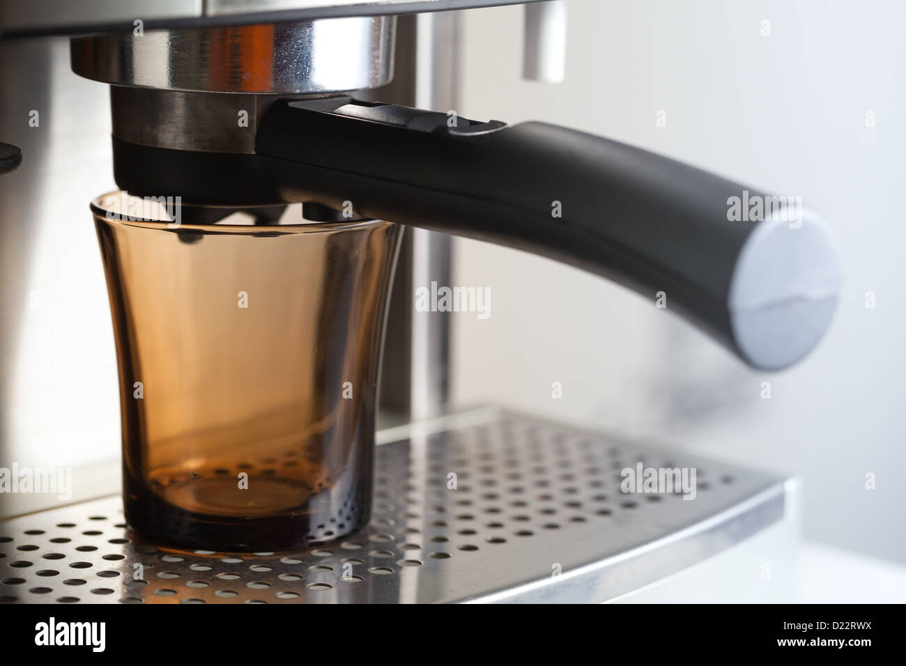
Estimate the black plastic handle at (577, 211)'s real width, not how big it looks in the image. Report lengths in millimeters. Reply in plain English.
Answer: It's about 26 mm across.
Please, the length of the glass cup rim? Report lengths in millimeters. Reply in plain English.
Answer: I make the glass cup rim about 71 mm.
How broad is the brown glass cup? Report lengths in millimeters. Reply in plain English.
Answer: Maybe 82 mm.
Give the depth of the glass cup rim relative to the camera. Report lengths in millimeters. Reply in plain English.
Answer: About 438 mm.
how far the brown glass cup at (247, 374) from the black plastic handle at (577, 211)
Report lengths in millimeters. Reply in plain English.
Answer: Looks like 114 mm.
